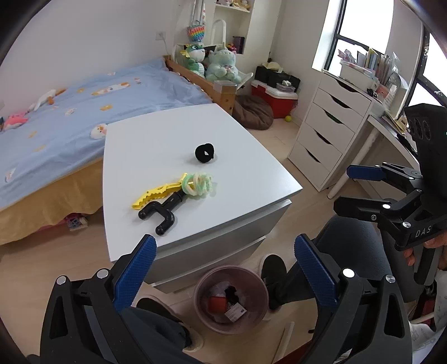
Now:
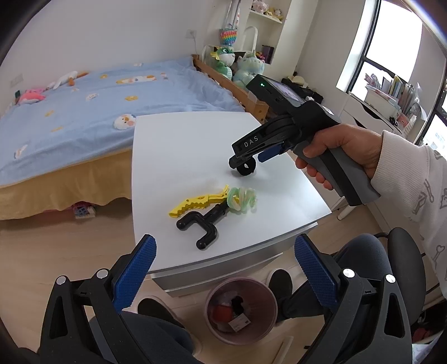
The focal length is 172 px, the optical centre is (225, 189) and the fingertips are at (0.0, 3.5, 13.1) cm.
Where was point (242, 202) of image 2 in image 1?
[197, 186]
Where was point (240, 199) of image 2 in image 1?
[195, 184]
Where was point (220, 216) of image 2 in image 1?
[178, 202]
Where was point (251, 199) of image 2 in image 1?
[205, 183]
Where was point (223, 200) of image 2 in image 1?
[180, 188]
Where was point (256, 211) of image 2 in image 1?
[216, 194]
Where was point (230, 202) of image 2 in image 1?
[185, 188]
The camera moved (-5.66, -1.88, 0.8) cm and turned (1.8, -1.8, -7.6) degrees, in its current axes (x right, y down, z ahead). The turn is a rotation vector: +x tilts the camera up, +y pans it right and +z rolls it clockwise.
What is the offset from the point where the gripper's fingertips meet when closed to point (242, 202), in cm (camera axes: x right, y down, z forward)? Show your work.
In image 1: (197, 186)
Lens distortion: small
With the camera's turn undone = (197, 186) rotated by (-1.8, 1.8, 7.6) degrees = (203, 188)
Disparity in x = 203 - 242 = -39 px
Pixels from centre = 203 - 225 = -22 px
Depth = (focal length × move right - pixels from centre × move ahead) / disparity = (172 × (-5.66) - (-22) × 0.8) / (-39) = (-973.52 - (-17.6)) / (-39) = -955.92 / (-39) = 24.5 cm
Right of the camera ≈ 2.4 cm
Down from the camera ≈ 1.7 cm
Offset = (right, down, depth) - fingertips = (2.4, 1.7, 24.5) - (0.0, 3.5, 13.1) = (2.4, -1.8, 11.4) cm
Would the fingertips close on that exact spot? no
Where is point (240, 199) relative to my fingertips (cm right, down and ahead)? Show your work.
In image 1: (195, 184)
Lens distortion: small
With the camera's turn undone = (195, 184) rotated by (-1.8, 1.8, 7.6) degrees = (201, 186)
Disparity in x = 201 - 240 = -39 px
Pixels from centre = 201 - 225 = -24 px
Depth = (focal length × move right - pixels from centre × move ahead) / disparity = (172 × (-5.66) - (-24) × 0.8) / (-39) = (-973.52 - (-19.2)) / (-39) = -954.32 / (-39) = 24.5 cm
Right of the camera = (x - centre x) × depth / focal length = (240 - 225) × 24.5 / 172 = 2.1 cm
Down from the camera = (y - centre y) × depth / focal length = (199 - 189) × 24.5 / 172 = 1.4 cm
Offset = (right, down, depth) - fingertips = (2.1, 1.4, 24.5) - (0.0, 3.5, 13.1) = (2.1, -2.1, 11.4) cm
Would the fingertips close on that exact spot? no
